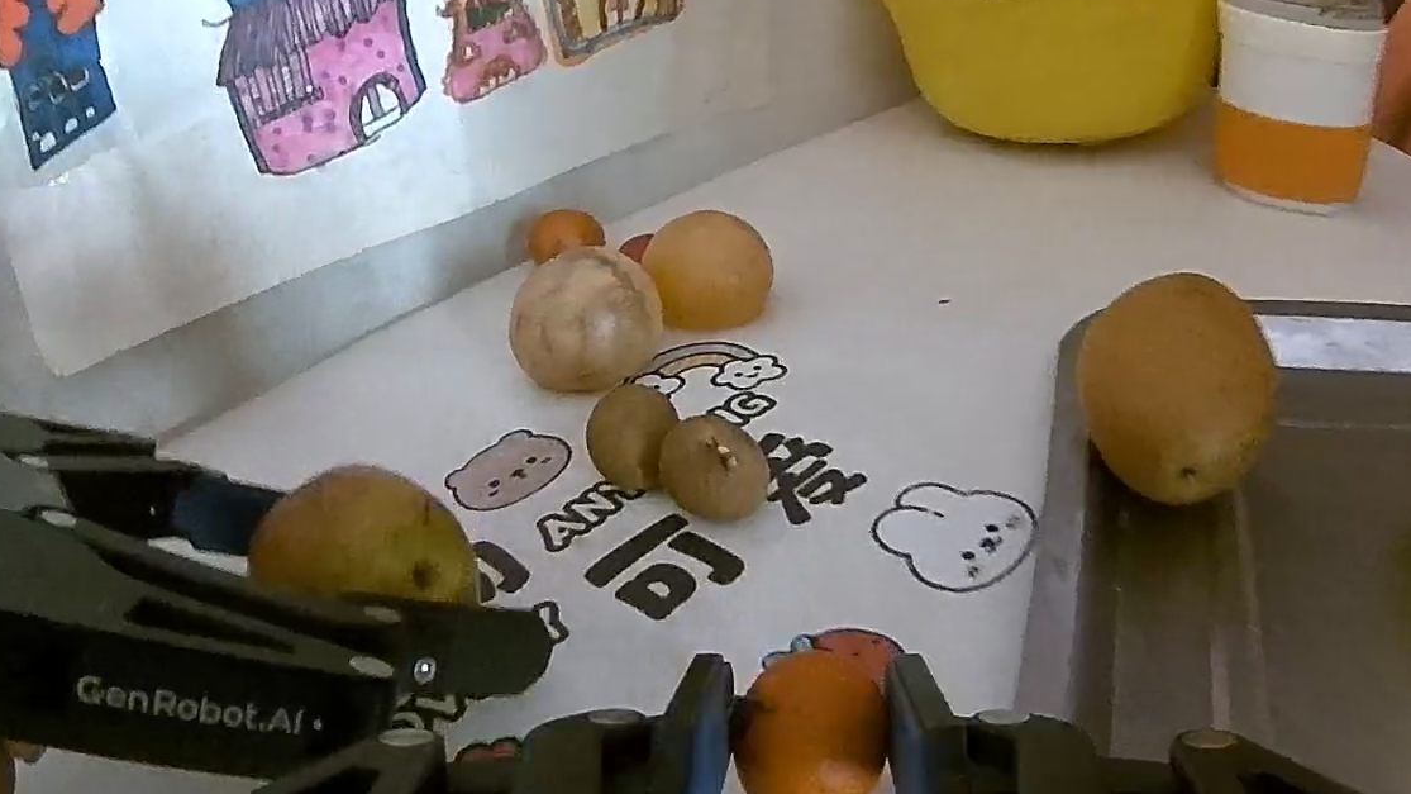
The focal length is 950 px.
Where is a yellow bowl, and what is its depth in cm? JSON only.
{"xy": [1096, 61], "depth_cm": 40.8}
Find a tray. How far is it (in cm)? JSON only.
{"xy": [1152, 616], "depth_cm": 20.9}
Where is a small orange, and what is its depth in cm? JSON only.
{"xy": [814, 713], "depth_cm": 12.7}
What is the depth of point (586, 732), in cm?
9.2
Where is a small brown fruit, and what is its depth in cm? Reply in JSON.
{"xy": [709, 466], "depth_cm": 24.1}
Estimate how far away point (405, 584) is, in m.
0.18
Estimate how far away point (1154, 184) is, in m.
0.43
